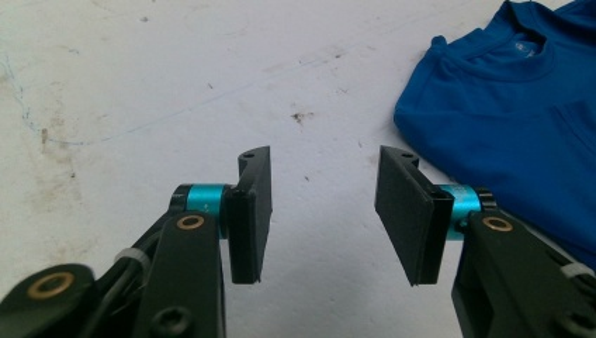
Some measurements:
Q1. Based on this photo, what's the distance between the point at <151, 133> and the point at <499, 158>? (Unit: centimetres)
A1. 18 cm

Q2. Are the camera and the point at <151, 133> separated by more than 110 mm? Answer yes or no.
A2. Yes

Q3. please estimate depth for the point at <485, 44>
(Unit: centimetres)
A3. 25 cm

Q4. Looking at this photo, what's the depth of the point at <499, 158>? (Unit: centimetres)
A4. 16 cm

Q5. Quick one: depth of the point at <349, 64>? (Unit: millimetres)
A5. 218 mm

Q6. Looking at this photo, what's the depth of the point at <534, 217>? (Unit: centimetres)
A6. 14 cm

